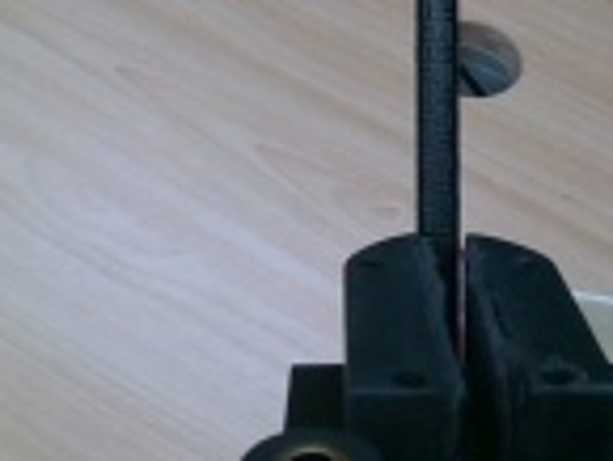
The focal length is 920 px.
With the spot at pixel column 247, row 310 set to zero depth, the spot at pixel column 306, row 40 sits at 0.08 m.
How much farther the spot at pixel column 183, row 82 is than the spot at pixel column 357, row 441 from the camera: 0.33 m.
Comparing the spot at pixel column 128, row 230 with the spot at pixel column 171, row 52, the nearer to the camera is the spot at pixel column 128, row 230.
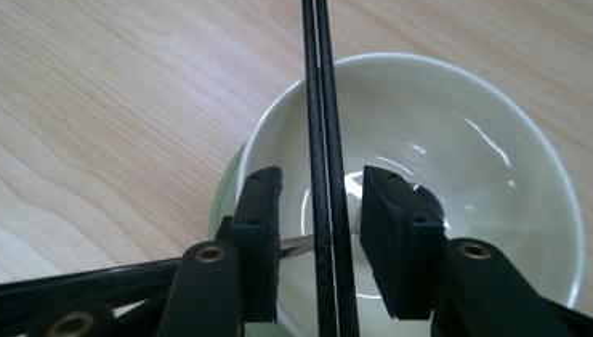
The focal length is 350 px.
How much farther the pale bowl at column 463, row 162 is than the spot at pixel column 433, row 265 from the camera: 0.09 m.
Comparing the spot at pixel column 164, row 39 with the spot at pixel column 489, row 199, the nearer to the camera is the spot at pixel column 489, row 199.
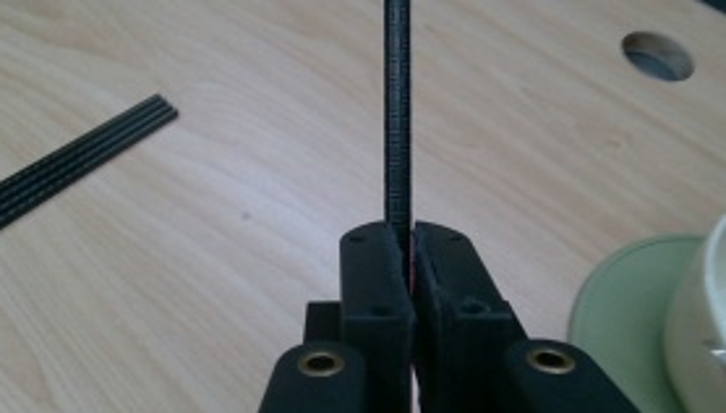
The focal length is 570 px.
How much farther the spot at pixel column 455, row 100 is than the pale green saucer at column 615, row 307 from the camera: 0.07 m.
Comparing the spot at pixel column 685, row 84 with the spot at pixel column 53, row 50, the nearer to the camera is the spot at pixel column 53, row 50.
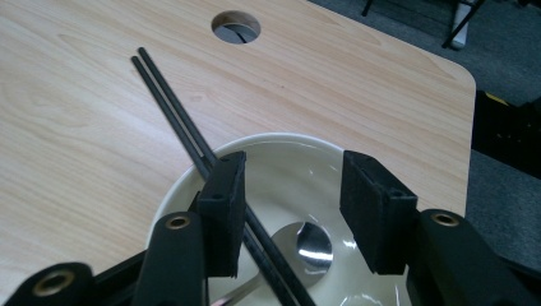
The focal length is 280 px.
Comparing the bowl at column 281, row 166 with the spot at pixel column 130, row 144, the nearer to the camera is the bowl at column 281, row 166.
